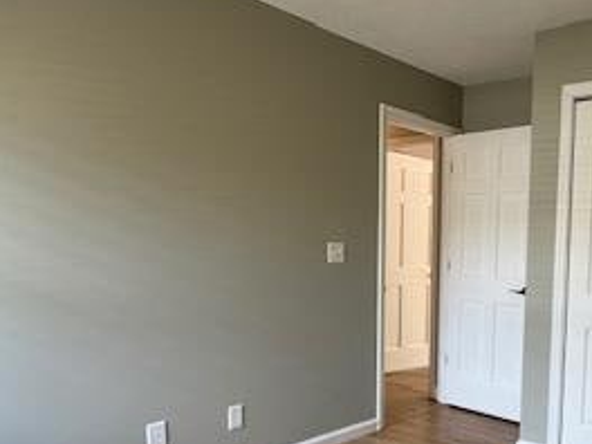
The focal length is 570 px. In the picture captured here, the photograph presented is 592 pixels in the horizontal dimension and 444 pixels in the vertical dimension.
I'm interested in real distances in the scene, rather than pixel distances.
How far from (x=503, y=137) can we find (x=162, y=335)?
244 centimetres

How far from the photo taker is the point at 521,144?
3.60 m

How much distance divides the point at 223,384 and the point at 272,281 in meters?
0.58

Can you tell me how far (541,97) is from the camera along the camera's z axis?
2.98 metres

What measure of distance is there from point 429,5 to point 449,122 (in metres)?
1.31

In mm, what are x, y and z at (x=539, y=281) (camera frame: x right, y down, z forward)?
(1354, 324, 2929)

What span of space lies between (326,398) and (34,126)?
1926 mm

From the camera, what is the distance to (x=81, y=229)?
256cm

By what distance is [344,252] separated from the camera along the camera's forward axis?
341 centimetres

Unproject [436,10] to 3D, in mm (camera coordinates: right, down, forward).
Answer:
(737, -1058, 2948)

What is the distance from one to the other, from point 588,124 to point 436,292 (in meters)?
1.82

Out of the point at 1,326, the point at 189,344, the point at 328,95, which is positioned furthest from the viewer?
the point at 328,95

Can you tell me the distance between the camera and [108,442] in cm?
258

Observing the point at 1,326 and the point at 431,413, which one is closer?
the point at 1,326

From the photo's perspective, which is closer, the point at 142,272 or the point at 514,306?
the point at 142,272

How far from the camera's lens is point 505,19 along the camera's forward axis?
2.93 meters

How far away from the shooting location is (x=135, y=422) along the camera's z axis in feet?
8.72

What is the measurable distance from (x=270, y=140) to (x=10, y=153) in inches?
44.4

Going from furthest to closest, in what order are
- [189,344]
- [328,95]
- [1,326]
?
1. [328,95]
2. [189,344]
3. [1,326]

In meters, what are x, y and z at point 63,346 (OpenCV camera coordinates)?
(-0.86, 0.51, 2.51)

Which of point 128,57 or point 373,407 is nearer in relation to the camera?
point 128,57

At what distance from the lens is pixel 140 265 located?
2.70 meters

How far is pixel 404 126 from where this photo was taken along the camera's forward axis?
12.6 ft
